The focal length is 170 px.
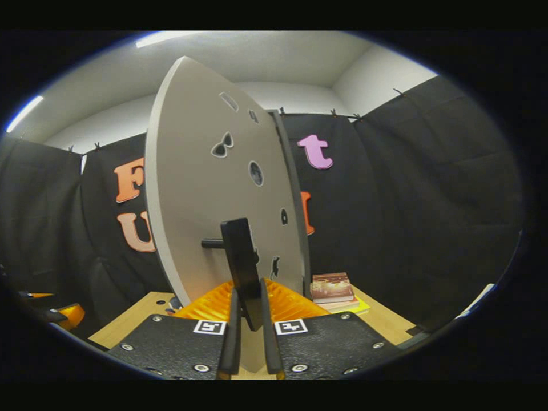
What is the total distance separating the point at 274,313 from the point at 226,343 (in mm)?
43

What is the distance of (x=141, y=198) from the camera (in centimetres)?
67.6

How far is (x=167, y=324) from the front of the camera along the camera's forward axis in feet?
0.167

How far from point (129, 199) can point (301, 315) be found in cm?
94.1

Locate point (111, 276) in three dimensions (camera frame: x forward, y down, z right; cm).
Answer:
(52.8, 43.6, -89.3)

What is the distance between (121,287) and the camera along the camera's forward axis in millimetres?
560

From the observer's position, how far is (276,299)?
102mm

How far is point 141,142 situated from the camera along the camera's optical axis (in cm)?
67.2

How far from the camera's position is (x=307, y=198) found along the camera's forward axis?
0.875 meters

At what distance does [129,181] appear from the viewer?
25.25 inches

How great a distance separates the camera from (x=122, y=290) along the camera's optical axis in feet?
1.833

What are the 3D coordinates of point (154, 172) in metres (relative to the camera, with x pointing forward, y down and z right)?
(0.094, -0.028, -0.079)

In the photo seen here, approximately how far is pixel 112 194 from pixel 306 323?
100.5 cm

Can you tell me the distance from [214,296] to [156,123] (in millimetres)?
158

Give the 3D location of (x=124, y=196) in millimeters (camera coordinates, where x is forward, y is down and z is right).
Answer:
(629, -79, -760)

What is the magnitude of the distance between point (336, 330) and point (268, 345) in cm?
3.3

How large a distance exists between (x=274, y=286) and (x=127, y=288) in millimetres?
1050

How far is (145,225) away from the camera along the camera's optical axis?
0.666 meters
